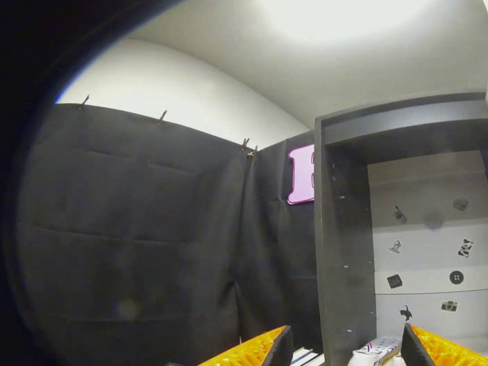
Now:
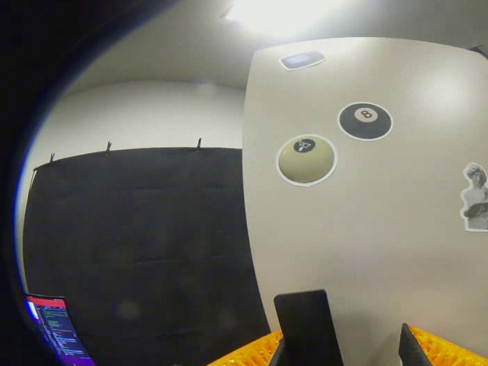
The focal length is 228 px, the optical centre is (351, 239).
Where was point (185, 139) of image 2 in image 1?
[152, 107]
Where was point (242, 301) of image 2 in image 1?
[165, 294]
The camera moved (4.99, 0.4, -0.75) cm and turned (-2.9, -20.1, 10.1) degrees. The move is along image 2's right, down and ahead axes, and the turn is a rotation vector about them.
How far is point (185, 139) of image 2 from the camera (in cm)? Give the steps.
Same point in image 1: (152, 107)
Lens distortion: too large to triangulate
Depth by eye: about 93.4 cm
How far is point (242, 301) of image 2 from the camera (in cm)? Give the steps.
Same point in image 1: (165, 294)
Lens distortion: too large to triangulate
Depth by eye: about 77.6 cm
